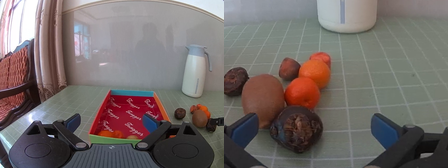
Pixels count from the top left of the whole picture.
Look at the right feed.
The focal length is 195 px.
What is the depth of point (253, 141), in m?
0.186
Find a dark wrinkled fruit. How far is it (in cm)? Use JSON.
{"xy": [297, 128], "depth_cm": 16.1}
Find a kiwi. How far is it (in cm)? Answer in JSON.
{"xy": [263, 98], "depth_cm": 18.4}
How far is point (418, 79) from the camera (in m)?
0.250
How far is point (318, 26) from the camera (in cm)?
42.6
